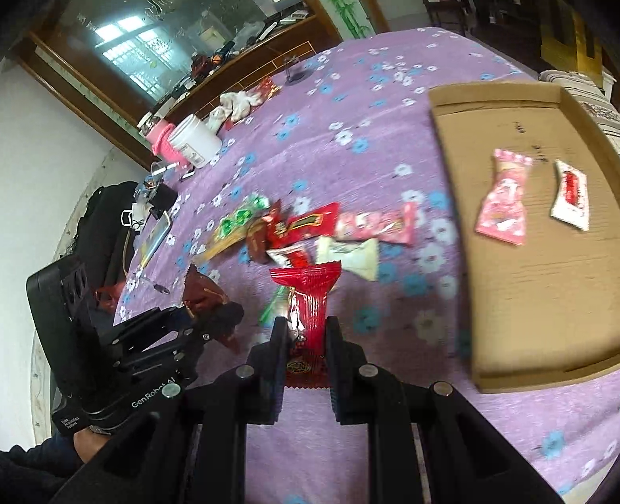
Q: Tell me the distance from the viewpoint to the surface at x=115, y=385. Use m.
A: 0.094
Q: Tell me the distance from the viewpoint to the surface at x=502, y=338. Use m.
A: 0.123
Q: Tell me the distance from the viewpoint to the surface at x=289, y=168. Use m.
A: 0.320
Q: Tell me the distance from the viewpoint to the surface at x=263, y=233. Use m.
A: 0.241
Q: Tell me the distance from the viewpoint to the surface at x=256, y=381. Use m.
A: 0.073
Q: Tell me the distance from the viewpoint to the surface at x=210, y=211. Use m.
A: 0.378
